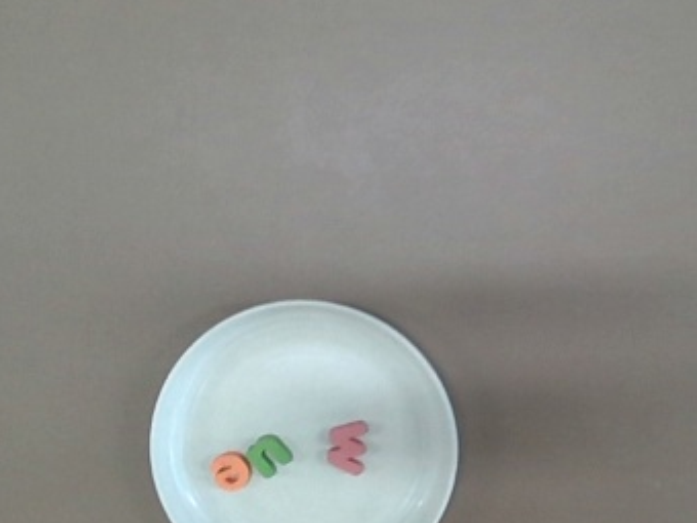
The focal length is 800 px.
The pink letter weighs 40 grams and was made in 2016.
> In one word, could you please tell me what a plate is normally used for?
Serving
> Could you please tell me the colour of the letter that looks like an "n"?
It is green.
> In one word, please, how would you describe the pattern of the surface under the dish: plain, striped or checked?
Plain
> does the camera sit more than 800mm from the spot at x=58, y=370
no
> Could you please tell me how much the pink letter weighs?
The pink letter weighs 40 grams.
